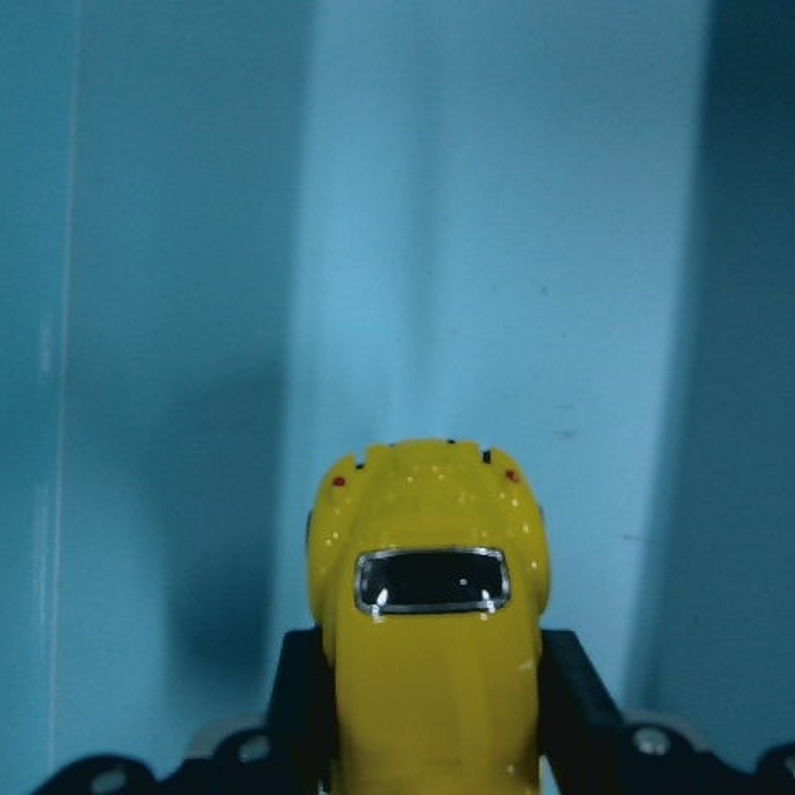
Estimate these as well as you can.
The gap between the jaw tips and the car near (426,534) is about 37 mm.
